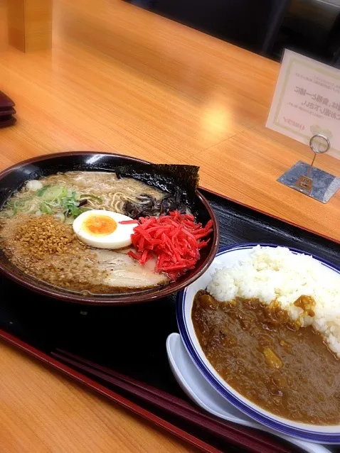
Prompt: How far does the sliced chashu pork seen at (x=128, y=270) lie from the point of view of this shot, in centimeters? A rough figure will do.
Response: Seen from the camera, the sliced chashu pork seen at (x=128, y=270) lies at a depth of 63 cm.

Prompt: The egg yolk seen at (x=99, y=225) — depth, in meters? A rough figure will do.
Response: The egg yolk seen at (x=99, y=225) appears at a camera distance of 0.66 m.

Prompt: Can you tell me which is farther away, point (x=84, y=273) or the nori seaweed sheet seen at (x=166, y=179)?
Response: Comparing how far point (x=84, y=273) and the nori seaweed sheet seen at (x=166, y=179) are from the camera, the farther is the nori seaweed sheet seen at (x=166, y=179).

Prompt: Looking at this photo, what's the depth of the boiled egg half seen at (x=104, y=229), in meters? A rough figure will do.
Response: The distance between the lens and the boiled egg half seen at (x=104, y=229) is 0.66 m.

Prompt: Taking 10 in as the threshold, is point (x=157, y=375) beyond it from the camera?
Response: Yep.

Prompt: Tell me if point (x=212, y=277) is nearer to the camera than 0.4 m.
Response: Nope.

